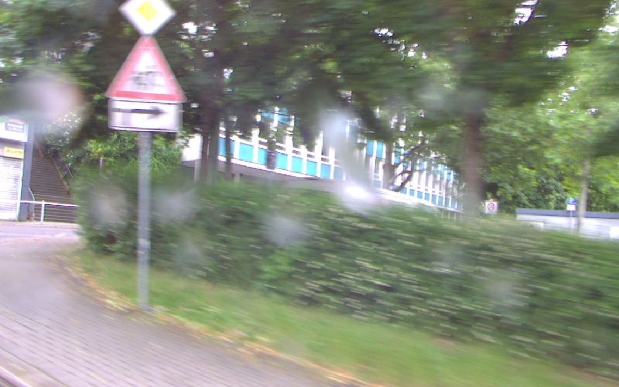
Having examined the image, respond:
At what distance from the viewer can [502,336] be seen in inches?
219

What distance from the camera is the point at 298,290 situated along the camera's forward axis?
7.05 meters

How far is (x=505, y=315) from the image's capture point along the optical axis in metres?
5.60

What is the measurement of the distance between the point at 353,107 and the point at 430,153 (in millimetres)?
13234

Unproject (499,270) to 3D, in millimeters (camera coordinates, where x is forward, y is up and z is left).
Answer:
(5577, -779, -1982)

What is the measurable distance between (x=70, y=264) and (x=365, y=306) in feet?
18.1

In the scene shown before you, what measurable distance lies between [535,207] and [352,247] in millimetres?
33691

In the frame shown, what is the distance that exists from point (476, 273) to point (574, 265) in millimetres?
970

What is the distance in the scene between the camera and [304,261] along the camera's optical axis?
272 inches

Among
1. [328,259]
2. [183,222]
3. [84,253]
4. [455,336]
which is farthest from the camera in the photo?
[84,253]

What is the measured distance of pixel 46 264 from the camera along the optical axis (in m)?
9.14

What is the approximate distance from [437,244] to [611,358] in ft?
6.52

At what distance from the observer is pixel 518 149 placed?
2149 centimetres

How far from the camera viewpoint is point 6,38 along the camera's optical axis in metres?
7.57

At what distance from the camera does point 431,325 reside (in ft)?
19.7

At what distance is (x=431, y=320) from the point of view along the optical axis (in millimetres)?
6152

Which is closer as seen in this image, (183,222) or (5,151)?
(183,222)

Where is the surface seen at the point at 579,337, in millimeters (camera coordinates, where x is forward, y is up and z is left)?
(5170, -1350, -2635)

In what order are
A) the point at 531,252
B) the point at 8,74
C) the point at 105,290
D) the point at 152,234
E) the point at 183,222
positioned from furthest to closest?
1. the point at 8,74
2. the point at 152,234
3. the point at 183,222
4. the point at 105,290
5. the point at 531,252

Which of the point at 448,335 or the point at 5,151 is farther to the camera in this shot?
the point at 5,151

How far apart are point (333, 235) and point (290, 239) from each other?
705 millimetres

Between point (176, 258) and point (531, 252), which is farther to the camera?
point (176, 258)

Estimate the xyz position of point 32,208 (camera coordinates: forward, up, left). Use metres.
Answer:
(25.67, -0.69, 13.20)
